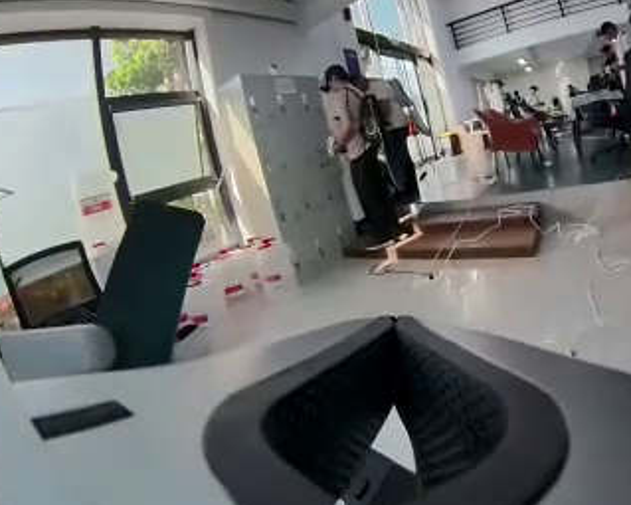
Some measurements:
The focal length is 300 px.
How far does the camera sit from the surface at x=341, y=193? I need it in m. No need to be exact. about 2.96 metres
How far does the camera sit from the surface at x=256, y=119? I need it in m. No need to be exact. about 2.30 metres
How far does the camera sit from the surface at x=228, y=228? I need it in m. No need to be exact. about 3.08 metres
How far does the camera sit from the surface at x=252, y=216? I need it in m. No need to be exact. about 2.77 metres
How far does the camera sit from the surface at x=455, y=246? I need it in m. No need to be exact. about 2.14 metres
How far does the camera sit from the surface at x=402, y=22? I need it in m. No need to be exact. about 4.31 metres
